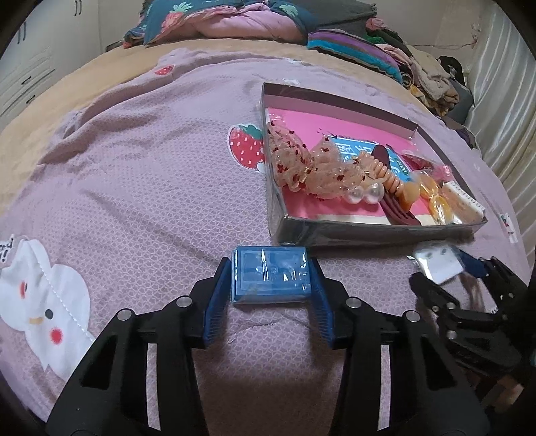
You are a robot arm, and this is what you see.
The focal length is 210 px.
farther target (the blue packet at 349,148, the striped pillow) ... The striped pillow
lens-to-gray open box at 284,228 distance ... 0.118 m
